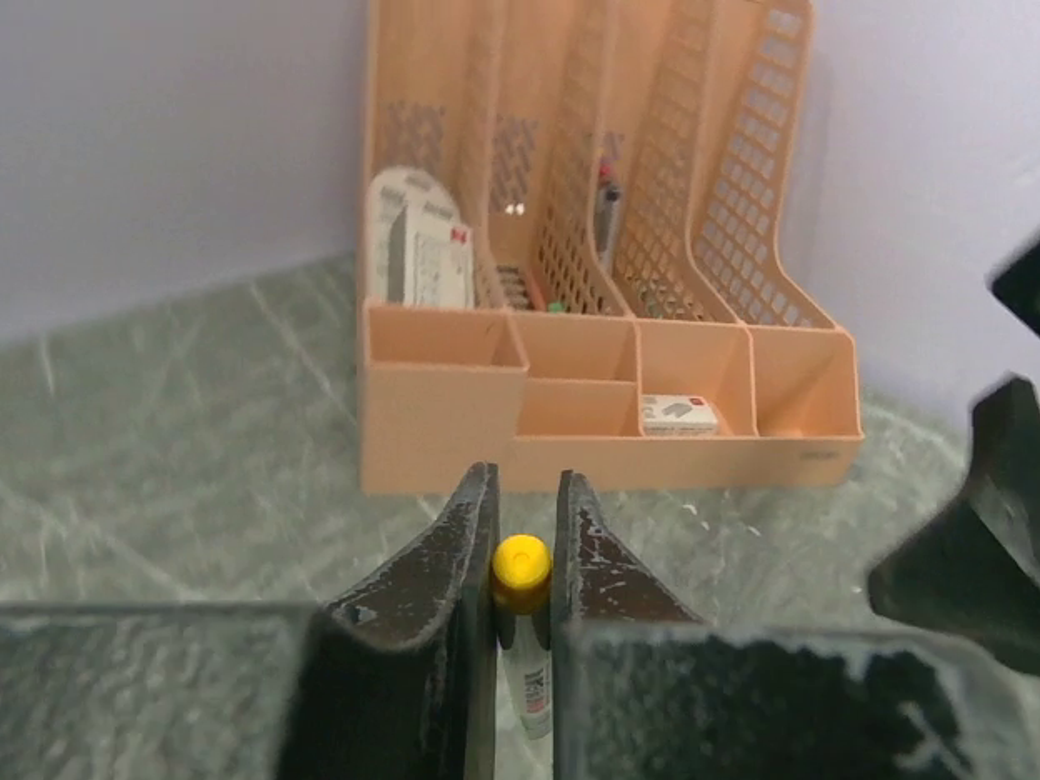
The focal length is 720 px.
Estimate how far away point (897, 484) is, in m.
0.517
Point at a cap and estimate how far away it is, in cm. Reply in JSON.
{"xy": [524, 554], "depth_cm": 9.9}
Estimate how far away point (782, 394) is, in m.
0.515
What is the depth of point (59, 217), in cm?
46.4
